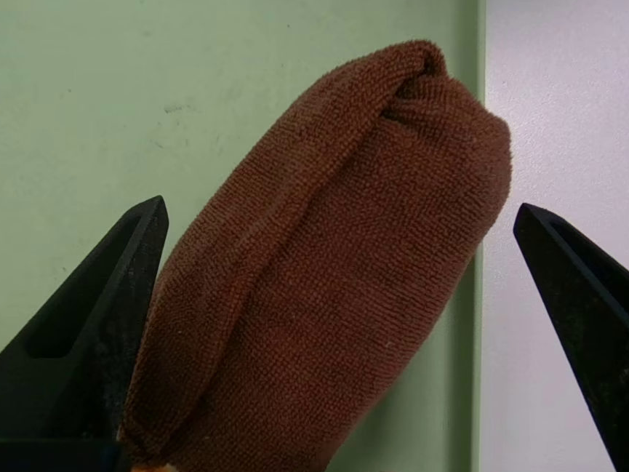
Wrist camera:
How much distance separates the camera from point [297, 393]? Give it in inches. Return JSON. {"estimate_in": 4.5}
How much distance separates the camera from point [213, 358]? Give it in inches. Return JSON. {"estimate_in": 4.4}
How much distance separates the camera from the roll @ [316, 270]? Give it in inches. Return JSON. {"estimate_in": 4.3}
